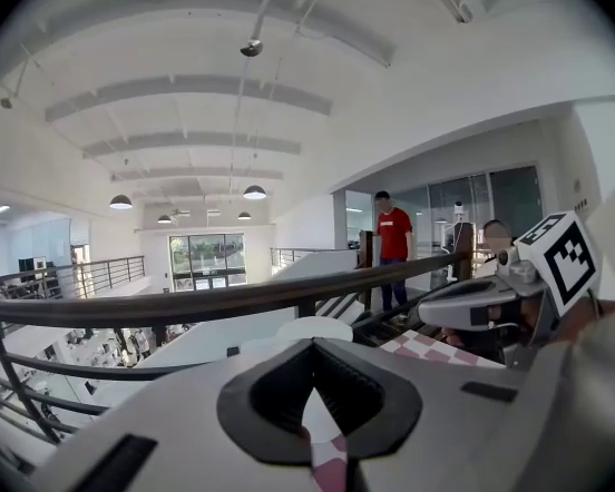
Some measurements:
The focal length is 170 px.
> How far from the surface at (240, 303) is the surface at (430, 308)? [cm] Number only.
40.6
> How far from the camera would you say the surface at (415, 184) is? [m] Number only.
3.171
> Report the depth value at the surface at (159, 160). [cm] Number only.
336.5
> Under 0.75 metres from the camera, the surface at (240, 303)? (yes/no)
Yes.
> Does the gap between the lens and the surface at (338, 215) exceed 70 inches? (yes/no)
Yes.
